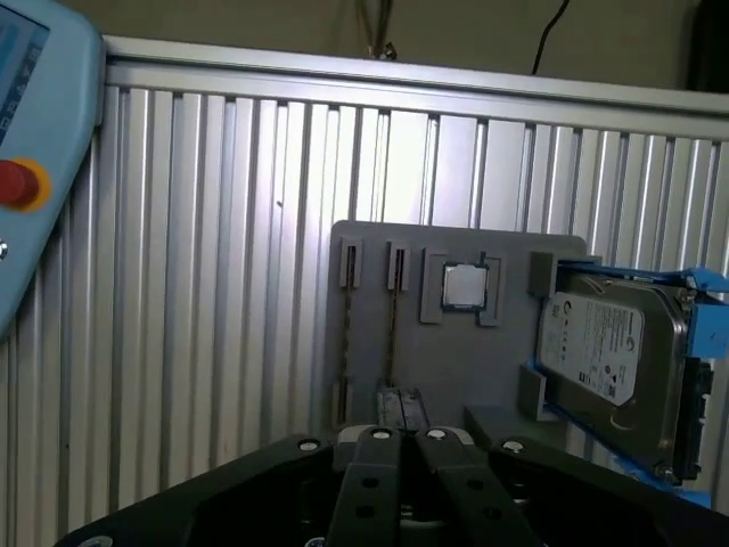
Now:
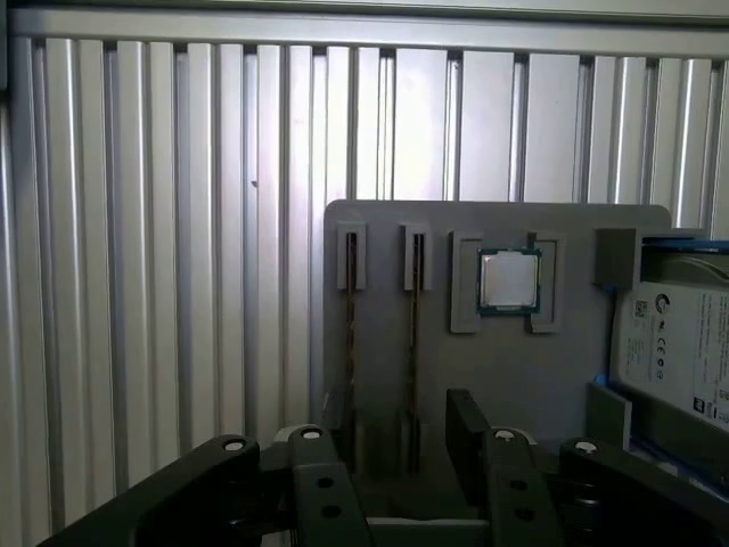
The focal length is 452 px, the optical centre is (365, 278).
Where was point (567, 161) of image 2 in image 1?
[513, 200]
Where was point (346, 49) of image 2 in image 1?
[354, 109]
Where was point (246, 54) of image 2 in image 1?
[279, 108]
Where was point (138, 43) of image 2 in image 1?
[198, 96]
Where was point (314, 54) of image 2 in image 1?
[330, 111]
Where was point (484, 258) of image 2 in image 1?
[447, 268]
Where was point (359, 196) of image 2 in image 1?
[357, 218]
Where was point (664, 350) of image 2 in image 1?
[566, 340]
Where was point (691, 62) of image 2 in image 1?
[606, 133]
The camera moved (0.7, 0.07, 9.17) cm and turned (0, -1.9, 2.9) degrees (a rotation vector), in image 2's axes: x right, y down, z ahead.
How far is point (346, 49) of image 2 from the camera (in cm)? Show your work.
Match in image 1: (354, 109)
Lens distortion: small
Corrected for the turn = (354, 109) rotated by (0, 1.9, -2.9) degrees = (360, 109)
Parallax in y = 109 - 49 = 60 px
Pixels from centre = 109 - 278 = -169 px
Depth = (focal length * move down - pixels from centre * move ahead) / parallax = (452 * 0.07 - (-169) * 9.17) / 60 = (31.64 - (-1549.73)) / 60 = 1581.37 / 60 = 26.4 cm
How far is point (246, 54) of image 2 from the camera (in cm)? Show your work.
Match in image 1: (279, 108)
Lens distortion: small
Corrected for the turn = (279, 108) rotated by (0, 1.9, -2.9) degrees = (286, 113)
Parallax in y = 113 - 54 = 59 px
Pixels from centre = 113 - 278 = -165 px
Depth = (focal length * move down - pixels from centre * move ahead) / parallax = (452 * 0.07 - (-165) * 9.17) / 59 = (31.64 - (-1513.05)) / 59 = 1544.69 / 59 = 26.2 cm
